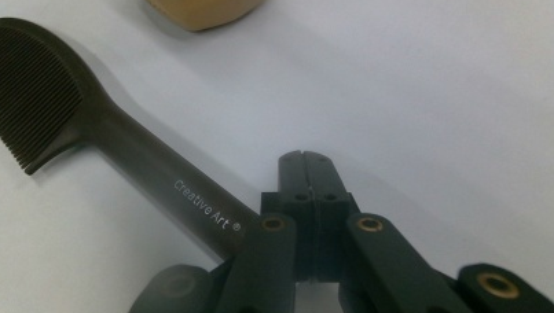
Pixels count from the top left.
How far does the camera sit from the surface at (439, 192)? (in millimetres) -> 115 mm
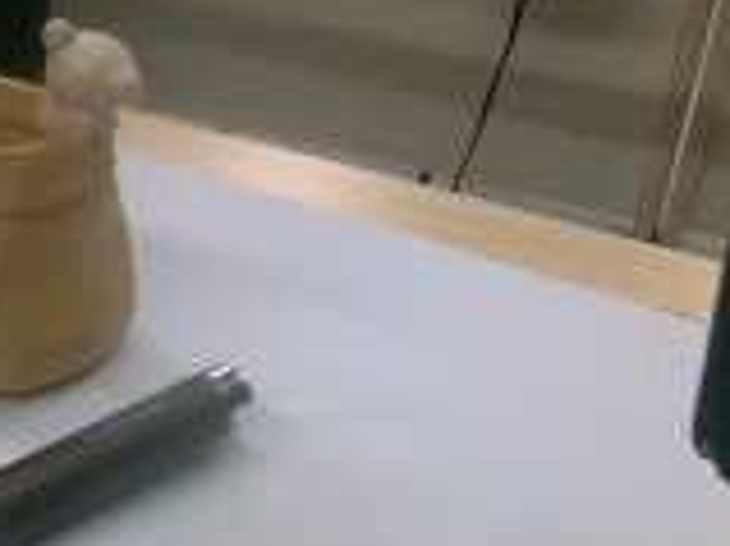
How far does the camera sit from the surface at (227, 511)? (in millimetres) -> 259 mm
